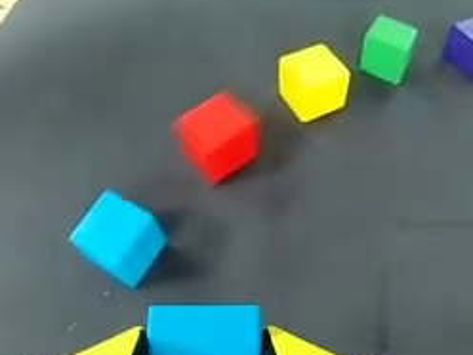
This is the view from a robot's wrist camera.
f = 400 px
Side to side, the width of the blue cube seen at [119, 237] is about 0.038 m.
